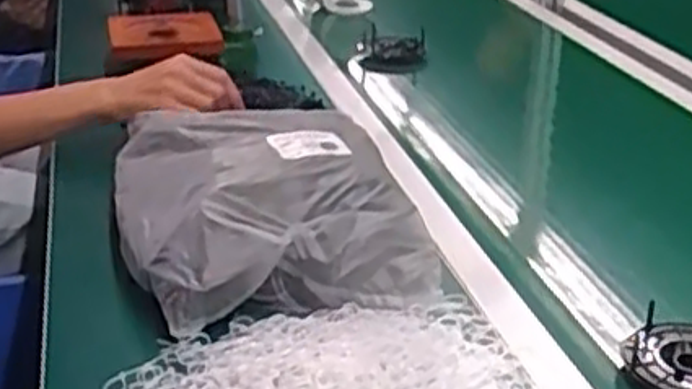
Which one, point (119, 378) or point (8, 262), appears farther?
point (8, 262)

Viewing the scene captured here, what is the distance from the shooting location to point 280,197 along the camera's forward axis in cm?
83.2

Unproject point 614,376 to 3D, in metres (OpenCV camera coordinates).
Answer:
(0.200, 0.136, 0.731)

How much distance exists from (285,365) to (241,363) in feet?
0.113

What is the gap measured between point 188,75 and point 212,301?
393mm

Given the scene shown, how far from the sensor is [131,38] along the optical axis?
1.451m

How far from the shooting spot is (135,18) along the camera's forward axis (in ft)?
4.747

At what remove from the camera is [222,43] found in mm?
1380

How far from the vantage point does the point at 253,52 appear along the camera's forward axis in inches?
54.99

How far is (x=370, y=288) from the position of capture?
79.5 cm

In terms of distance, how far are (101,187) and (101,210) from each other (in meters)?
0.053

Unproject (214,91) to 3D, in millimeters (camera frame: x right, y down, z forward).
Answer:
(-144, -112, 1082)

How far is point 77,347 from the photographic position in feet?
2.509

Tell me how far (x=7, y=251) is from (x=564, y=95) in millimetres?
969

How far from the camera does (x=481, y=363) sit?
717 millimetres

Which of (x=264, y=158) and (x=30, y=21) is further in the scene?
(x=30, y=21)

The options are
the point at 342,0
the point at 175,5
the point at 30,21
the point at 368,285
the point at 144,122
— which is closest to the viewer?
the point at 368,285

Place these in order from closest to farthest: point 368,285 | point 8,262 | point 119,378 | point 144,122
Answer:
point 119,378 < point 368,285 < point 144,122 < point 8,262

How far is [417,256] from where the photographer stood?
32.07 inches

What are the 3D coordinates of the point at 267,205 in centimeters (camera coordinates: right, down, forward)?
(-6.5, 0.9, 81.8)

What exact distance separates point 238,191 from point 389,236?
132mm

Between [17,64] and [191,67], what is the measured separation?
0.991 meters

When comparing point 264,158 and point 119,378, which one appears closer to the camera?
point 119,378
